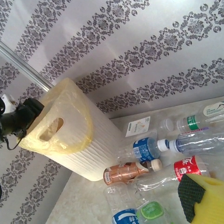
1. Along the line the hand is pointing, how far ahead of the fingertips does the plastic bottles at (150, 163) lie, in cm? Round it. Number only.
31
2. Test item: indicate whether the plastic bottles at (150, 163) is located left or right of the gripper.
right
